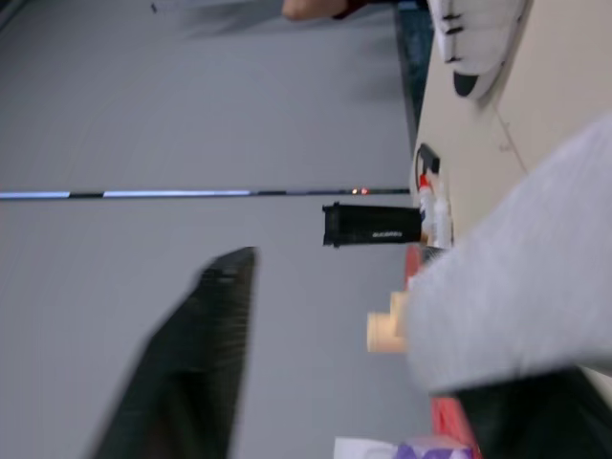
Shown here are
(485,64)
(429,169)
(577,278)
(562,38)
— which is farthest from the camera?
(429,169)

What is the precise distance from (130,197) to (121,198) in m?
0.03

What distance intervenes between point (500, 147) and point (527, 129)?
0.05 meters

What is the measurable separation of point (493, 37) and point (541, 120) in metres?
0.09

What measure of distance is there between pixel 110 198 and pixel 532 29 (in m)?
1.14

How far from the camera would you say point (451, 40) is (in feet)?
1.07

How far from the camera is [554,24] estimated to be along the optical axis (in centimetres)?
26.1

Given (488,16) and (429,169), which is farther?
(429,169)

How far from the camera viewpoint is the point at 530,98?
0.964 ft

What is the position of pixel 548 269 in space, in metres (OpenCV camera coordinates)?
(0.046, 0.007, 0.071)

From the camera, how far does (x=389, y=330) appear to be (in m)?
0.49

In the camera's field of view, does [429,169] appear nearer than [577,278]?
No

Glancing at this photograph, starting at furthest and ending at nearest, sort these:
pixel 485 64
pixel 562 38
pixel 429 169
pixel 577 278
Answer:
pixel 429 169 > pixel 485 64 > pixel 562 38 > pixel 577 278

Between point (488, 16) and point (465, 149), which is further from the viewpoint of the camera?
point (465, 149)

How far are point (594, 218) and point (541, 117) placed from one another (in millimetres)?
259

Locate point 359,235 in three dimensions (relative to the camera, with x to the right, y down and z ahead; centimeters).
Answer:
(8.6, 0.7, 63.3)

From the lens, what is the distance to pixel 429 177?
0.63 metres

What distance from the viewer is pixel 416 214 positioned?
0.64 m

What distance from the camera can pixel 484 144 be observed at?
390 mm

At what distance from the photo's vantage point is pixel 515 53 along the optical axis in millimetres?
316

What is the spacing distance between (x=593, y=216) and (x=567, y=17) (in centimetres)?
25.7

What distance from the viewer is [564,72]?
24.9cm

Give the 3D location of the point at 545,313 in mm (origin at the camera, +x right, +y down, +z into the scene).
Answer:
(44, 15, 69)
